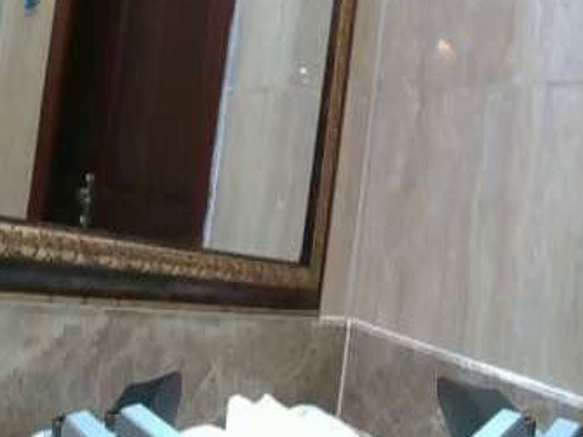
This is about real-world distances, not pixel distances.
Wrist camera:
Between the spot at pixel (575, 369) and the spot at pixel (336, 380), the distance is 32.4 cm.
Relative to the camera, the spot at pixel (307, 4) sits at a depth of 103.2 cm.
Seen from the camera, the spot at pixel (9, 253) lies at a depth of 50.3 cm.
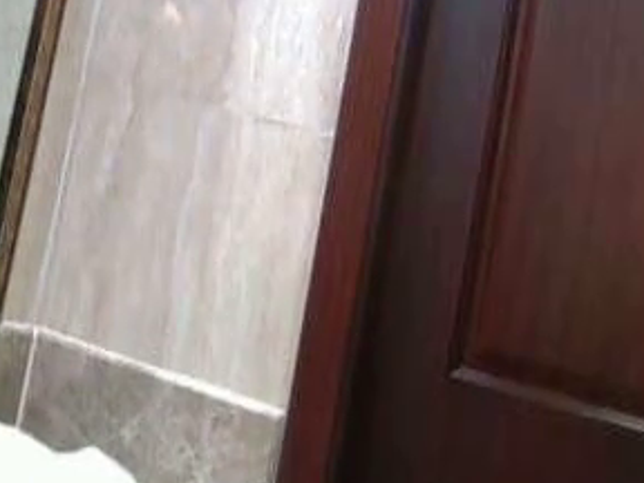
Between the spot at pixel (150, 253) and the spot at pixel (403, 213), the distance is 36.1 cm.
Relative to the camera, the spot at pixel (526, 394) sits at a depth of 100.7 cm.
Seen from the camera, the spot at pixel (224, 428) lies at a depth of 97.4 cm.
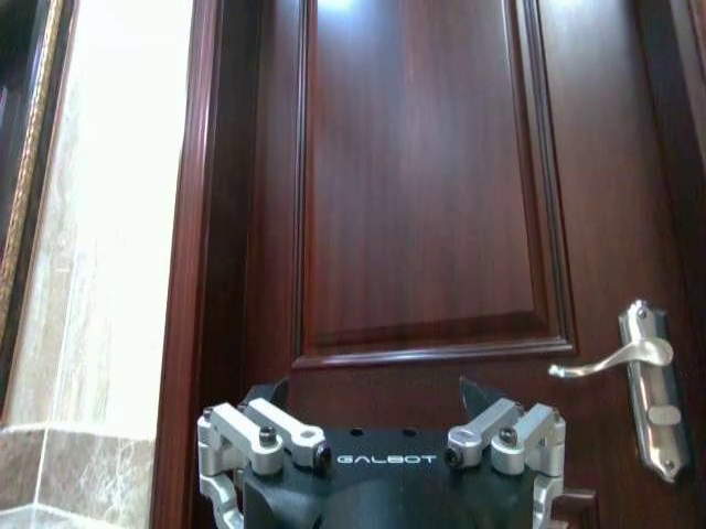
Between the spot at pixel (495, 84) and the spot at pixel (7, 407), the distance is 102.5 cm.
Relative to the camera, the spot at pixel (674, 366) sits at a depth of 39.5 cm.
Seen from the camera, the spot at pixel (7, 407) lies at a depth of 71.9 cm.
